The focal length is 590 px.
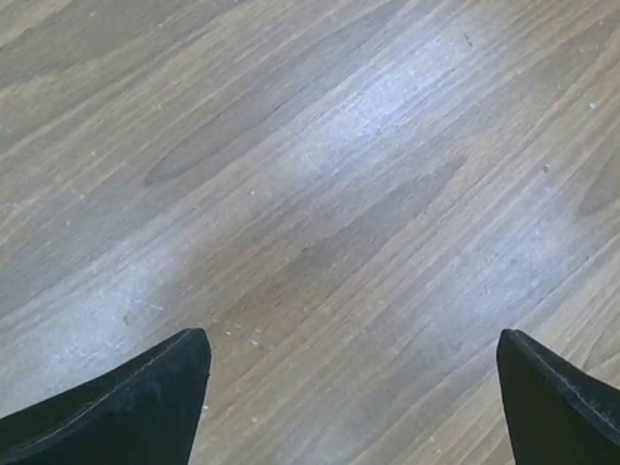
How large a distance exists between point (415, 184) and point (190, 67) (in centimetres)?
11.8

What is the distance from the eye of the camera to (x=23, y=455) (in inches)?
3.05

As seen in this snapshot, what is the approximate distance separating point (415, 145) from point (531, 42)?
0.285ft

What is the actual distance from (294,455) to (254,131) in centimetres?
15.3

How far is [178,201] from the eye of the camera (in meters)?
0.272

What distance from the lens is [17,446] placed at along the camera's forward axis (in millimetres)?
81

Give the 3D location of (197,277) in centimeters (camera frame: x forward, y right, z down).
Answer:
(27.1, -5.0, 2.1)

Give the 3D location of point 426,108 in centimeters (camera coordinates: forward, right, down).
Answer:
(29.2, 5.9, -6.2)

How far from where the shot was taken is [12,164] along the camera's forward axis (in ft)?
0.867

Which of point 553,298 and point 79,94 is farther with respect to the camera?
point 553,298

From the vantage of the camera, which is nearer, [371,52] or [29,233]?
[29,233]

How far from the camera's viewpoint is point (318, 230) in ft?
0.920

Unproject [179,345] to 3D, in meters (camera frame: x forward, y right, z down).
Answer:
(0.135, -0.029, 0.026)

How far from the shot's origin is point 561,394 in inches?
3.71

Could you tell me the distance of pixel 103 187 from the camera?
269 mm

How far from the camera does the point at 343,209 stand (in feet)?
0.928

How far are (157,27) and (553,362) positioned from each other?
0.768ft

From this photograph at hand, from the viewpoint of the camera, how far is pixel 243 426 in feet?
0.885

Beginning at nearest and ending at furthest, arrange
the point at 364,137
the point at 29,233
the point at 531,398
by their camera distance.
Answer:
the point at 531,398 < the point at 29,233 < the point at 364,137

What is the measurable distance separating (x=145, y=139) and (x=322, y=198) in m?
0.084

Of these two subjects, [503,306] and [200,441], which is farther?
[503,306]

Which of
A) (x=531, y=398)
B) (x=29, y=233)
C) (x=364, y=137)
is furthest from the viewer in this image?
(x=364, y=137)

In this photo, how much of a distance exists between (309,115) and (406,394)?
0.143 meters
